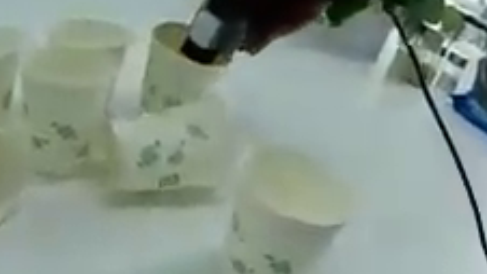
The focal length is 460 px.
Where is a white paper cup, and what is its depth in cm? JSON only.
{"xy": [65, 85], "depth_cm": 28.4}
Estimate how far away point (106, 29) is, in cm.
38.6
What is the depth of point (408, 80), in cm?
81.7
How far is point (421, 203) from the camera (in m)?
0.446
